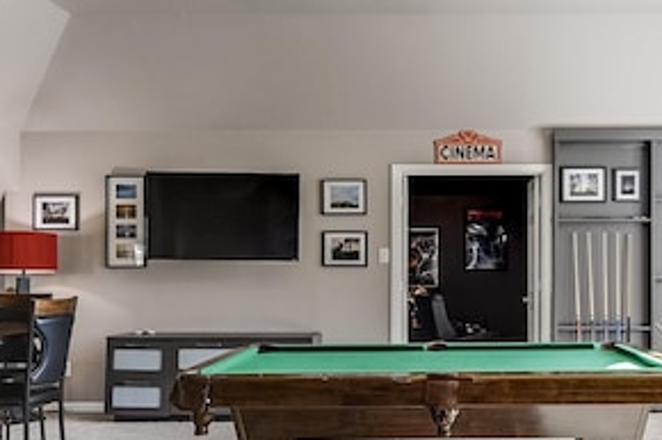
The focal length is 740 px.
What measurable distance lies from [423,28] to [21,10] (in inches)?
110

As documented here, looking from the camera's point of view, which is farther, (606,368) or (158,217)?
(158,217)

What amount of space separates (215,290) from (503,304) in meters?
3.92

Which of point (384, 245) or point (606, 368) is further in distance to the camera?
point (384, 245)

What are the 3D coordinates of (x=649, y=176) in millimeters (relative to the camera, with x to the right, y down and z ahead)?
(2751, -375, 6096)

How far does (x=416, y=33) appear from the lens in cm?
569

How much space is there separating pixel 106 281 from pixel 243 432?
3.72 metres

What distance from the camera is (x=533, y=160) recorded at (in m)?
6.26

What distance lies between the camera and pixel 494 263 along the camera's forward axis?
29.4ft

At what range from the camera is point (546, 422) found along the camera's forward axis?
3038 millimetres

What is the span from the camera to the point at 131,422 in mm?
5991

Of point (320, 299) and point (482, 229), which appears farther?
point (482, 229)

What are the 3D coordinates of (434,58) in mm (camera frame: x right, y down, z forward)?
(838, -1262, 5833)

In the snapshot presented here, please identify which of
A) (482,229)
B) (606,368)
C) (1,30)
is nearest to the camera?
(606,368)

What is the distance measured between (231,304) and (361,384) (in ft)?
12.2

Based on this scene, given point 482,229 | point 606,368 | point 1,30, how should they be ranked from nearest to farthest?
point 606,368
point 1,30
point 482,229

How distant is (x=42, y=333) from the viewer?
4.01 meters

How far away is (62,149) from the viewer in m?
6.68

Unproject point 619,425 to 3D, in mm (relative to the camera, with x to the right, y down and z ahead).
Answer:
(1245, 885, 2999)

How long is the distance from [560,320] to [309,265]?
2218 millimetres

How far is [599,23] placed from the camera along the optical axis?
5481mm

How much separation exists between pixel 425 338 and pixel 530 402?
5.98m

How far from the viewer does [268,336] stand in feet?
20.3
